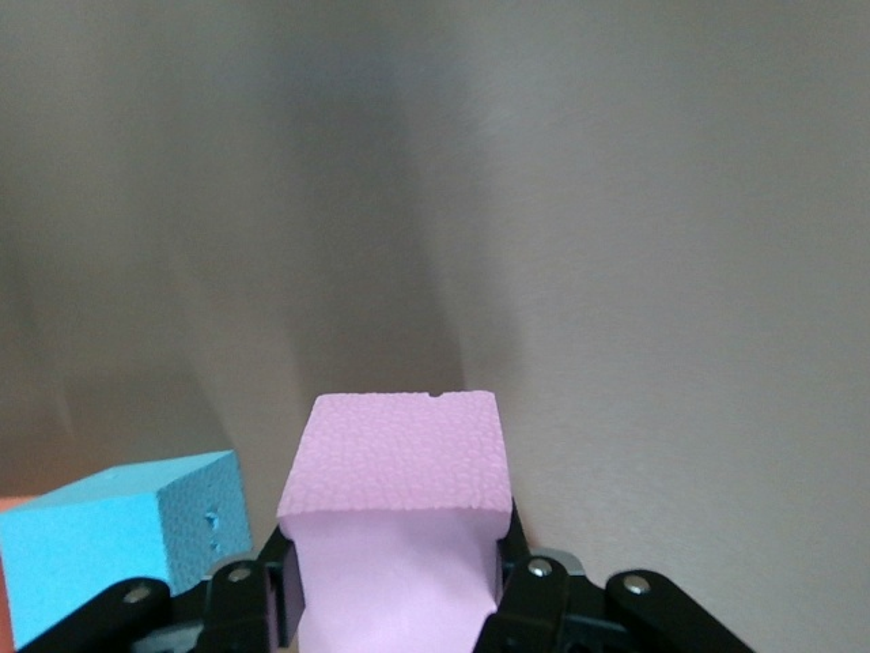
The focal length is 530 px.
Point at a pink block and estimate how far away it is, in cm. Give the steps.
Position in the image: (394, 510)
Opposite edges: (280, 522), (509, 522)
Span in pixels = 509 − 280 = 229 px
True span ≈ 5.5 cm
Depth = focal length × true span / span in pixels = 530 × 5.5 / 229 = 12.7 cm
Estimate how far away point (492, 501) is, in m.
0.13
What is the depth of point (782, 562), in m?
0.22
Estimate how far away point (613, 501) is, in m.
0.22
